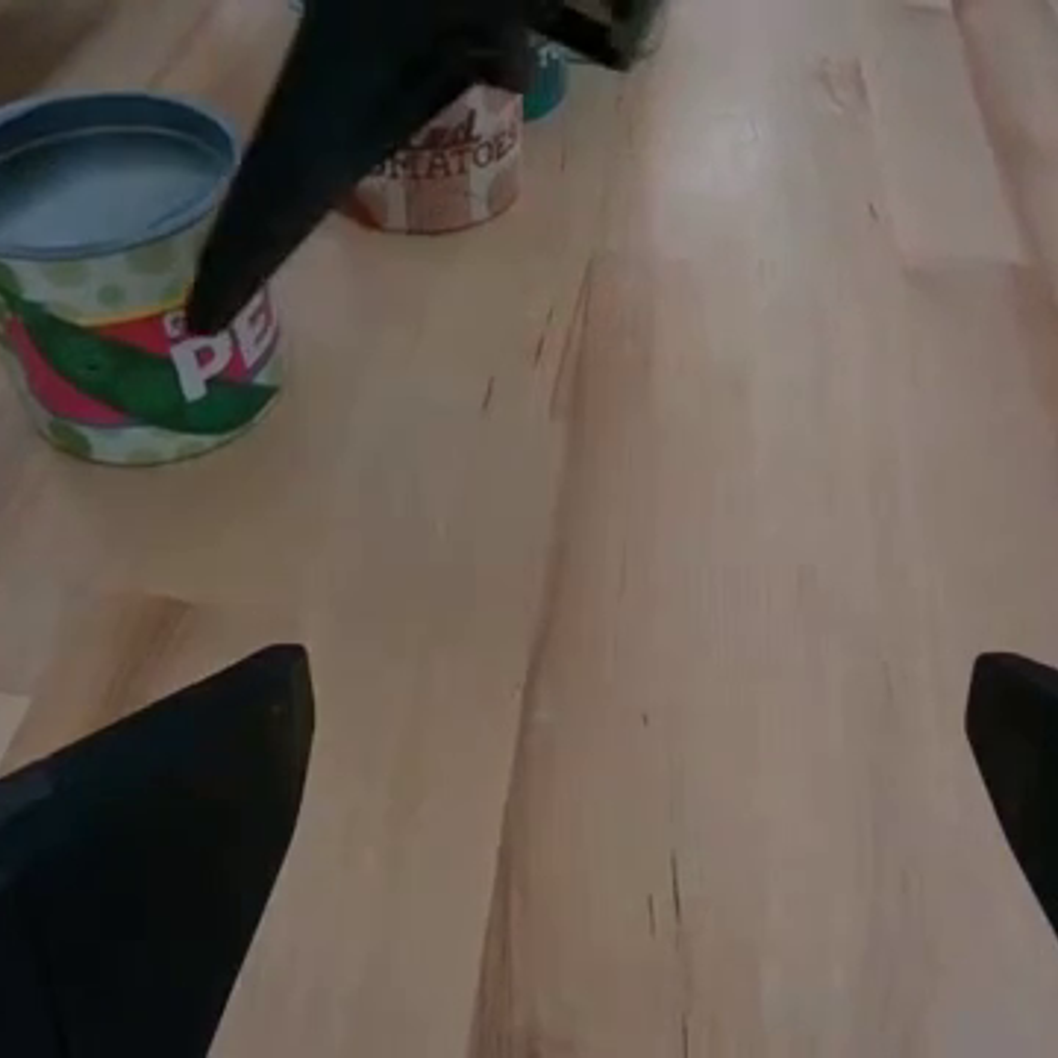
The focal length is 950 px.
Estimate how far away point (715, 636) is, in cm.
20.2
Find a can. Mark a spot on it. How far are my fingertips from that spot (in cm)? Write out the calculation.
Where the fingertips would meet: at (665, 705), depth ≈ 11.0 cm
Can: at (72, 186), depth ≈ 20.5 cm
Forward = object depth − fingertip depth = 20.5 − 11.0 = 9.5 cm
Right of the fingertips ≈ -12.0 cm
Down from the fingertips ≈ -9.6 cm
Distance = √(forward² + right² + down²) = √(9.5² + (-12.0)² + (-9.6)²) = 18.1 cm
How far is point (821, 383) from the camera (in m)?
0.25
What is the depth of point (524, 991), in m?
0.16
